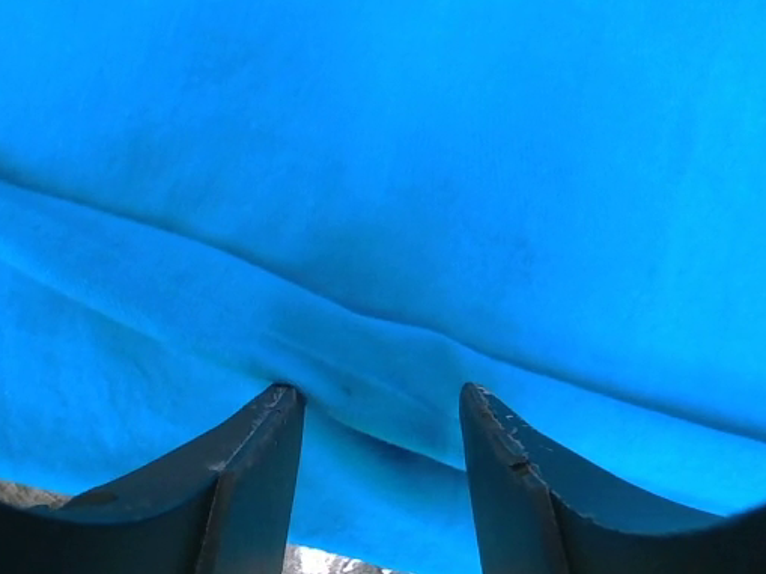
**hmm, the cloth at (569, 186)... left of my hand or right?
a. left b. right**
b.

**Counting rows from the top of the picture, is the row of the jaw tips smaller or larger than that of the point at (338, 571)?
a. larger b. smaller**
b.

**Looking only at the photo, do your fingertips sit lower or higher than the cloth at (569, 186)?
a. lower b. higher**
a.

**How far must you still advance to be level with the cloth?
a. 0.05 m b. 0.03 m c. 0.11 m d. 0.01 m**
a.

